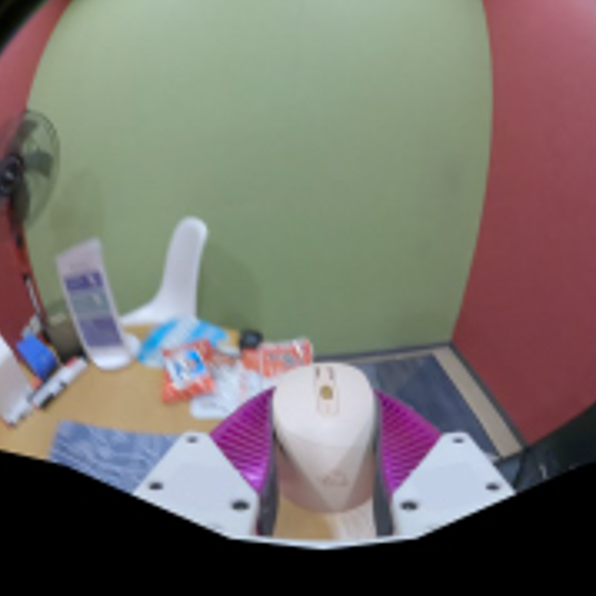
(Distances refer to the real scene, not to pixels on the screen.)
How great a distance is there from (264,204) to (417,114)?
2.443ft

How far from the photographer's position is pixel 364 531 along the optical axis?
0.21m

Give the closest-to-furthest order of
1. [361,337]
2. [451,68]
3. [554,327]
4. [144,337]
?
[144,337] < [554,327] < [451,68] < [361,337]

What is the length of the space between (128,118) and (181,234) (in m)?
0.59

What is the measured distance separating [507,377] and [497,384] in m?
0.09

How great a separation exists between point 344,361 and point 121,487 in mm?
1367

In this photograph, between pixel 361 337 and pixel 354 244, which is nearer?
pixel 354 244

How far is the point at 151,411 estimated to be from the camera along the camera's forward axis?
35.3 cm

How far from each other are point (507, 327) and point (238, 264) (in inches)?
48.66

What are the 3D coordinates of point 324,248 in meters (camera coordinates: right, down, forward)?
(0.110, -0.209, 1.208)

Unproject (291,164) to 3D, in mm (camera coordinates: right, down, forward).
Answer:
(-33, -505, 1031)

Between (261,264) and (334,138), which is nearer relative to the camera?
(334,138)

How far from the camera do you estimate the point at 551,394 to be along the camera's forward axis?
30.07 inches

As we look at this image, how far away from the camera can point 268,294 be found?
4.215ft

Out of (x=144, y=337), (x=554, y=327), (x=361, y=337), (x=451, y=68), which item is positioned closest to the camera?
(x=144, y=337)

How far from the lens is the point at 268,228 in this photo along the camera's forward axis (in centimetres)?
114.4

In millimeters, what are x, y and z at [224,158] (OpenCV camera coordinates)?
(-288, -523, 992)

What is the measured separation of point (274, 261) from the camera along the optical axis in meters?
1.22

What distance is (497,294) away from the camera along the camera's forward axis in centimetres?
113.3

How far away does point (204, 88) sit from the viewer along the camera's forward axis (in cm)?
84.1

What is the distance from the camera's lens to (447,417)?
113.6cm

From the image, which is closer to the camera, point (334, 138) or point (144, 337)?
point (144, 337)

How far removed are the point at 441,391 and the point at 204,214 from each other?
1.36 m
